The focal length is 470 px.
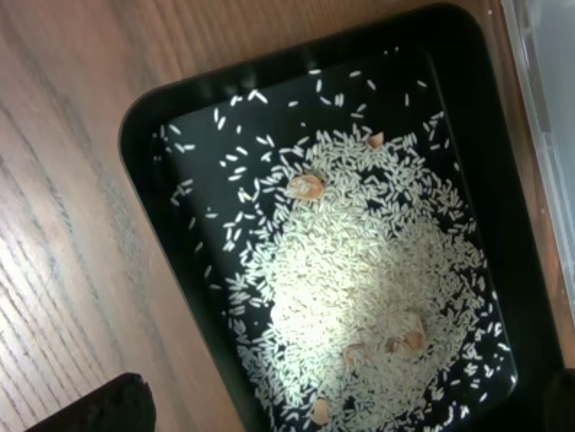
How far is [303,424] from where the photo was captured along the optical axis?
0.28 meters

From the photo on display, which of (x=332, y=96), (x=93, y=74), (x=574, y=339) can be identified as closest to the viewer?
(x=93, y=74)

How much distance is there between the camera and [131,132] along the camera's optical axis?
8.72 inches

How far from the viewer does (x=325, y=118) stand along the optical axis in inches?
10.46

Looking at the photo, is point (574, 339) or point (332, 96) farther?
point (574, 339)

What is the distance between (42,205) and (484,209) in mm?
246

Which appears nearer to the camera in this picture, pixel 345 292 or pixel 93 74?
pixel 93 74

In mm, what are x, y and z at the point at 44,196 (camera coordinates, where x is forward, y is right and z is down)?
(245, -117, -9)

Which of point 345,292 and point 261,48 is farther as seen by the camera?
point 345,292

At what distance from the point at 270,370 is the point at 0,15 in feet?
0.73

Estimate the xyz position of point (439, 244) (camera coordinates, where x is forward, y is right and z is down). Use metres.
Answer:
(0.289, 0.097, 0.018)

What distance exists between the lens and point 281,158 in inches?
10.35

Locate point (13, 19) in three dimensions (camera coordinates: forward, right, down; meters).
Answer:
(0.234, -0.124, -0.090)

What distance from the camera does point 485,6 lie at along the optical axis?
28.1cm

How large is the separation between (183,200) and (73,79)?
77 mm

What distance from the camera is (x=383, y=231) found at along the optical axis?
0.916 ft

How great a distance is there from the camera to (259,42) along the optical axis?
25.6cm

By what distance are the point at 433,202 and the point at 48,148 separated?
211 mm

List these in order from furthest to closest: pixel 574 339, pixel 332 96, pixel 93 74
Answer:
pixel 574 339, pixel 332 96, pixel 93 74

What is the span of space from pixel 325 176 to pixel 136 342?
0.14m

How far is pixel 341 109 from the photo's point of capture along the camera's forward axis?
0.27 m

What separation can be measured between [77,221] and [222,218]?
0.232 ft

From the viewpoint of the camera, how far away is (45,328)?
0.827ft
